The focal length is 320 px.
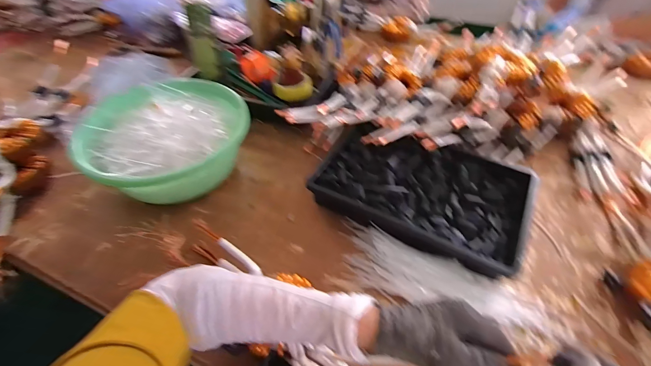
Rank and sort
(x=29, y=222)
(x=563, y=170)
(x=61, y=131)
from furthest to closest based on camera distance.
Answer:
(x=61, y=131), (x=563, y=170), (x=29, y=222)

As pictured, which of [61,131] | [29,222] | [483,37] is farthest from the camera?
[483,37]

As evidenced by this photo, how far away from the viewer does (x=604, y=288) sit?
1.656 feet

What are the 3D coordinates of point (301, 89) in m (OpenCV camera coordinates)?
(-0.062, -0.243, 0.828)

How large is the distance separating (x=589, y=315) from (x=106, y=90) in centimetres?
93.1

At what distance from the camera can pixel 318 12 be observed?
0.850m

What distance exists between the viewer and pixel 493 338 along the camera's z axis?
0.967ft

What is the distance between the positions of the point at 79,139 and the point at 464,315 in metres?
0.654

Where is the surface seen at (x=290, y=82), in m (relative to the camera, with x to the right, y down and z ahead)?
(-0.091, -0.257, 0.814)

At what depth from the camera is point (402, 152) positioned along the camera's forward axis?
64.8 centimetres

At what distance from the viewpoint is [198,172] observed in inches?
22.69

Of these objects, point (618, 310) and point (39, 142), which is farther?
point (39, 142)

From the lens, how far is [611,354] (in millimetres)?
437

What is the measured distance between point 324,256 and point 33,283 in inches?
20.72

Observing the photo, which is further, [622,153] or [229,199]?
[622,153]

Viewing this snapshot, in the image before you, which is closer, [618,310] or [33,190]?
[618,310]

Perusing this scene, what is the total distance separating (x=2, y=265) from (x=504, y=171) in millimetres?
888

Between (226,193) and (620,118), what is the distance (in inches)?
37.95

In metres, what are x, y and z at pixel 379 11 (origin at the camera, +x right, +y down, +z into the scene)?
(0.206, -0.655, 1.216)

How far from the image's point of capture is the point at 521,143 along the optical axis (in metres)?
0.690

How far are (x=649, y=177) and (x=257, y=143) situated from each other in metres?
0.820

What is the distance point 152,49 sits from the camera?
3.615 ft

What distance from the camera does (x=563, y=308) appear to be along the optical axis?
1.602 ft
